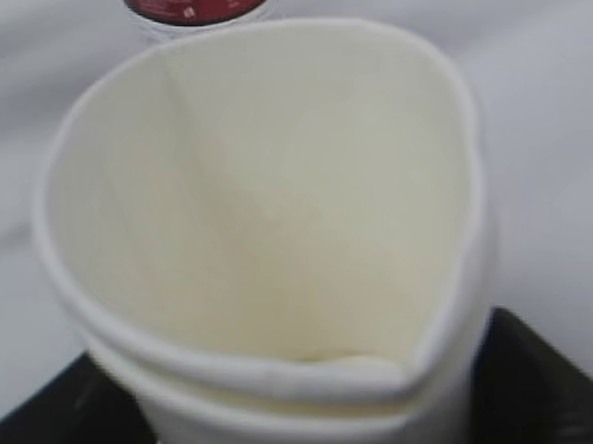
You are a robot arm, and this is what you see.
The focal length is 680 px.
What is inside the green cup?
The cup is white, not green.

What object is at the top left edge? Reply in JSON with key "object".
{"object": "dark red and white container, partly visible"}

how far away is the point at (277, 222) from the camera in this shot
14 cm

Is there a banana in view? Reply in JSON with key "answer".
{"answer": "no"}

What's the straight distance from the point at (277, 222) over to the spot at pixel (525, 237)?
11 cm

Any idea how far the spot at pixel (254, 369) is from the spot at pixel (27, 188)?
25 cm

